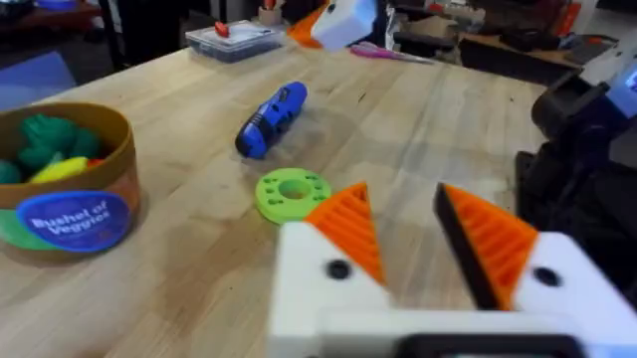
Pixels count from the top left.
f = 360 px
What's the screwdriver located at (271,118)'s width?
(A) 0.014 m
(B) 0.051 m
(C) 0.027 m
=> (B) 0.051 m
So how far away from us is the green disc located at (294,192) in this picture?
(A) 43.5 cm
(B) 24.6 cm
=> (A) 43.5 cm
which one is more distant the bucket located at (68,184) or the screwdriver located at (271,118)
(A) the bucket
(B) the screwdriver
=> (B) the screwdriver
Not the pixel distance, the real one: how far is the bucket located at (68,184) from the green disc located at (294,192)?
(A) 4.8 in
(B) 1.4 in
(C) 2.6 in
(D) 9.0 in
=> (D) 9.0 in
